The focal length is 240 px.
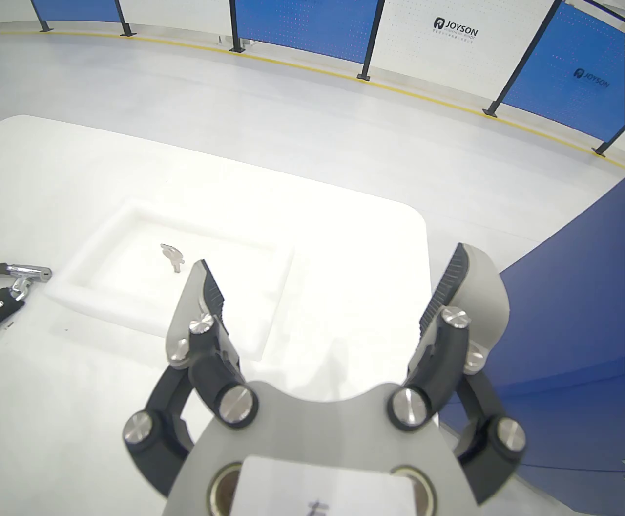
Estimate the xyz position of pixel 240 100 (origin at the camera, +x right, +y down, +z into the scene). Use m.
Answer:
(-0.520, -1.081, 1.777)

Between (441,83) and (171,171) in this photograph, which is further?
(441,83)

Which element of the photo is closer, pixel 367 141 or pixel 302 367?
pixel 302 367

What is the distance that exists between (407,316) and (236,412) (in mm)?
298

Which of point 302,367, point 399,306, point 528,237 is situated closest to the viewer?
point 302,367

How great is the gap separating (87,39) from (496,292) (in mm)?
3968

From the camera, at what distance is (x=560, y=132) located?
2.129m

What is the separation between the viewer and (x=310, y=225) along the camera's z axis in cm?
37.2

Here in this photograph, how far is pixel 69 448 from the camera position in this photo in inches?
7.46

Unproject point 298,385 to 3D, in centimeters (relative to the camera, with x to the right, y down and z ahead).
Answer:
(-1.1, 15.4, 24.8)

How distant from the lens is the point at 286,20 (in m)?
2.287

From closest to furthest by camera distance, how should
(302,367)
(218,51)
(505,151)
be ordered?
1. (302,367)
2. (505,151)
3. (218,51)

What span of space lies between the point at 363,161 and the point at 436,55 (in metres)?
1.666

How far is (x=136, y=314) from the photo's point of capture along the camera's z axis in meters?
0.269

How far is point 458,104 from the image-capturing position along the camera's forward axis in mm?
2134

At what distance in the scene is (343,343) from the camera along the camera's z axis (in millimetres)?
279

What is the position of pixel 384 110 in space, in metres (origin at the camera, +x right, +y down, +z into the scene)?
(0.625, -1.088, 1.911)

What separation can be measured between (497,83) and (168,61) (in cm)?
313.2

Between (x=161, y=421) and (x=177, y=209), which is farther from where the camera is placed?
(x=177, y=209)

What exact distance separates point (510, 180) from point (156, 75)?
2.906m

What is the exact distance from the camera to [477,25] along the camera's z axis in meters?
1.896

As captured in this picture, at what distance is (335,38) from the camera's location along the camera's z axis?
2.303 metres

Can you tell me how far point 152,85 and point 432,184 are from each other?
2.241 meters
